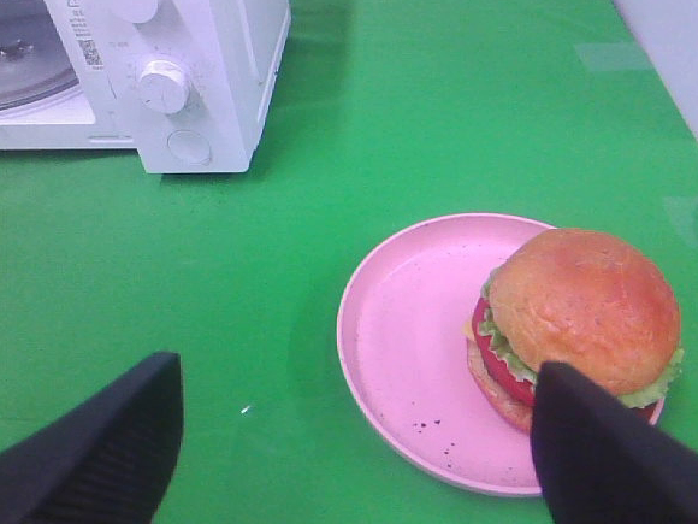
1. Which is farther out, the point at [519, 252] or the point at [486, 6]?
the point at [486, 6]
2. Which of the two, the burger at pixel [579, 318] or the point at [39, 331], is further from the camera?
the point at [39, 331]
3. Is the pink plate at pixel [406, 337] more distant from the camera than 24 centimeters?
yes
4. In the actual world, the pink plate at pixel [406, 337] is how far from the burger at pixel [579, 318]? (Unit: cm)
13.6 centimeters
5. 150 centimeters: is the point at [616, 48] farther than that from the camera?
no
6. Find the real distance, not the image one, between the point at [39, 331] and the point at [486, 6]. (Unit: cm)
59.0 centimeters
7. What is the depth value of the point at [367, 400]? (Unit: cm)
38.4 centimeters
